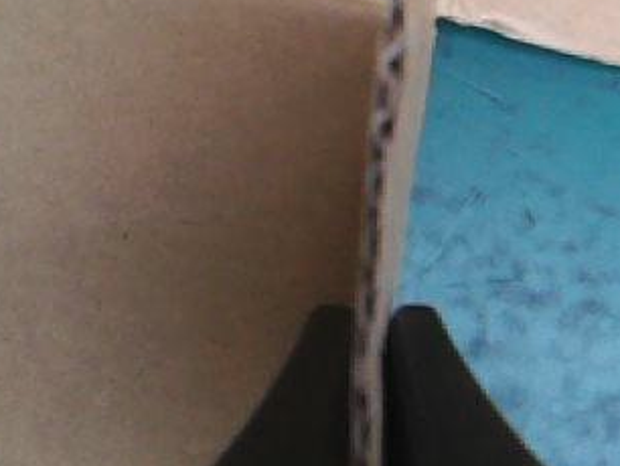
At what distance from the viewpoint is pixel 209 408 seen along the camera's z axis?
0.161m

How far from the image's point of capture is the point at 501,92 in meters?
0.171

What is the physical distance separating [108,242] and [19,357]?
21mm

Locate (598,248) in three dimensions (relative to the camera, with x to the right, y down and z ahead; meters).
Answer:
(0.051, 0.003, 0.175)

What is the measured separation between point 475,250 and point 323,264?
0.088 ft

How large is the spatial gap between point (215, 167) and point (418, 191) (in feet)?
0.113

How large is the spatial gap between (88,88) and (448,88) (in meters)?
0.060

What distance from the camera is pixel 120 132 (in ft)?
0.517

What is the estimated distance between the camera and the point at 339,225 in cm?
16.4

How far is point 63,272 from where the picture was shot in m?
0.156

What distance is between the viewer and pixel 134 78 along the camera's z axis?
0.518 feet

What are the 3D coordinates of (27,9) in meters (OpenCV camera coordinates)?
(-0.044, -0.035, 0.154)

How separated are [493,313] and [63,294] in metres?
0.070

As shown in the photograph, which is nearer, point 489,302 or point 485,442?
point 485,442

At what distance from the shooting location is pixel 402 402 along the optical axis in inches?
3.82

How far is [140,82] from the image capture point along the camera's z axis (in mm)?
158

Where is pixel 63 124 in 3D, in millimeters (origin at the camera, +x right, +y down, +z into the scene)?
(-38, -17, 156)

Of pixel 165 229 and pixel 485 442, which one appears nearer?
pixel 485 442

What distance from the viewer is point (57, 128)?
0.511ft

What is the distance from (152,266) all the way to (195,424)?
25mm
